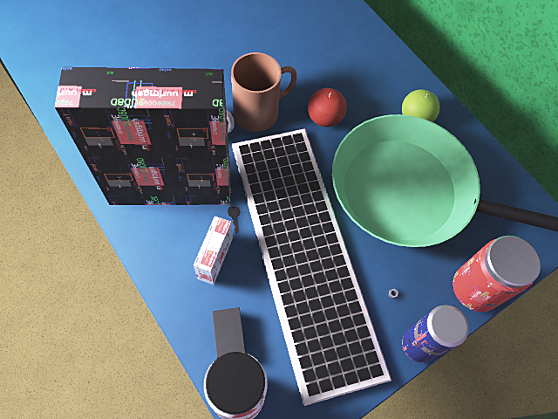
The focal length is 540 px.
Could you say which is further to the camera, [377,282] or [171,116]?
[377,282]

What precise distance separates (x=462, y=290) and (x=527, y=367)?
108.1cm

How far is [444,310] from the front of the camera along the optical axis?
690 mm

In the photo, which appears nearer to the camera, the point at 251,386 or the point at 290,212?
the point at 251,386

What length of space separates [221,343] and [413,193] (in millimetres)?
401

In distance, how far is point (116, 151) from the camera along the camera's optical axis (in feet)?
2.367

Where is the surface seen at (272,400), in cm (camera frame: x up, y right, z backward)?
(-26.8, -0.9, -76.2)

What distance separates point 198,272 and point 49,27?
0.581 metres

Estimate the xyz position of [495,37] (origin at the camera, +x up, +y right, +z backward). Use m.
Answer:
(0.337, 0.426, -1.064)

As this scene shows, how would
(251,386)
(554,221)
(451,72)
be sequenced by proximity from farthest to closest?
(451,72) > (554,221) > (251,386)

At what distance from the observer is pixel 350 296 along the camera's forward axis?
2.665 feet

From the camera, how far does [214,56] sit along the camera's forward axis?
3.308 ft

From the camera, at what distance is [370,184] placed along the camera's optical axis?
0.907m

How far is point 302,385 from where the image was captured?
75.9 cm

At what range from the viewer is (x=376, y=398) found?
770 mm

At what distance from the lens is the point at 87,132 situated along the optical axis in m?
0.678

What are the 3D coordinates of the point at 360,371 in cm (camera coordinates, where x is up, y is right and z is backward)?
(-23.0, 11.6, -76.7)

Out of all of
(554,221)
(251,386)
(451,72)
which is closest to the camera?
(251,386)

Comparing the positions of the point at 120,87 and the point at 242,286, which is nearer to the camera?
the point at 120,87

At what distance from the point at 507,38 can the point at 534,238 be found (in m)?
0.407

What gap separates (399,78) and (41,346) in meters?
1.317

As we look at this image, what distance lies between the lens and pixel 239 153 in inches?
35.78

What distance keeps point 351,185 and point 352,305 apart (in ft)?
0.681
